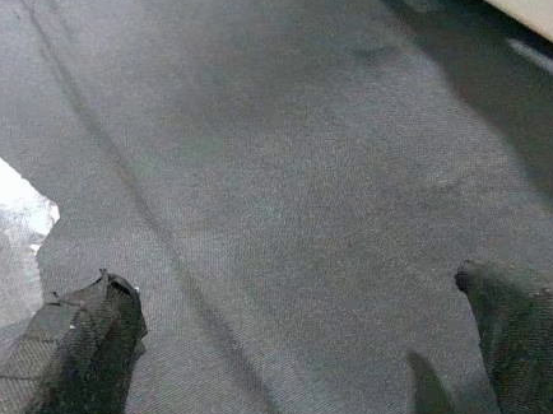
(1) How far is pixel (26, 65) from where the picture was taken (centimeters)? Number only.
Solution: 18.3
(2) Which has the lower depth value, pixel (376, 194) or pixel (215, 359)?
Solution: pixel (215, 359)
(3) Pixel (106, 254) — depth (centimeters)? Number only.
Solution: 13.3
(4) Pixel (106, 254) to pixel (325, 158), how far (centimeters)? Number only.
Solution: 7.5
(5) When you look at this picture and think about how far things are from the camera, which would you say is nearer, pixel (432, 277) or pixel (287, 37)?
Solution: pixel (432, 277)
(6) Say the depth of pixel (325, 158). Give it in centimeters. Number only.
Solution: 17.0
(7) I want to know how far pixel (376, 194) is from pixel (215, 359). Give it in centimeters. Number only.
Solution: 7.5
